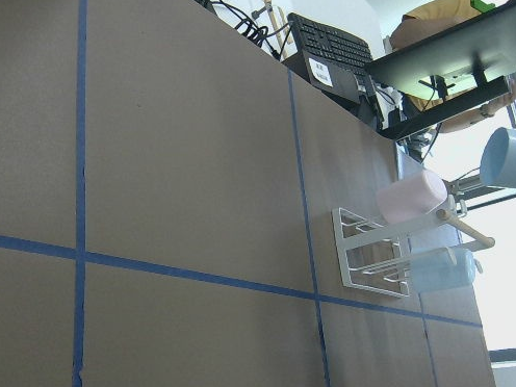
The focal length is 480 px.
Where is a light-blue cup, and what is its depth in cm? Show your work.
Pixel: (509, 163)
Edge pixels: (507, 187), (513, 129)
Apparent size = √((513 − 507)² + (187 − 129)²) = 58 px
Real size ≈ 7.3 cm
Distance = focal length × real size ÷ apparent size = 480 × 7.3 ÷ 58 = 60.4 cm
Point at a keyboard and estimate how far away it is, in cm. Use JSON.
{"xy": [328, 42], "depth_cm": 121.3}
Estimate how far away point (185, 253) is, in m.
0.534
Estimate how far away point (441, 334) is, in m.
1.030
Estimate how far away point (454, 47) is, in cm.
97.4
